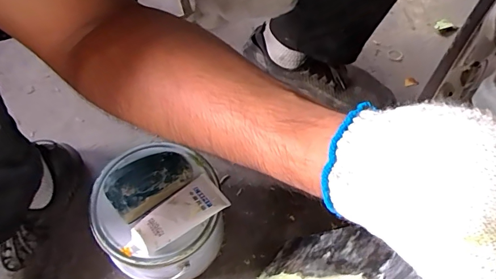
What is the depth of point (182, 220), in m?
0.440
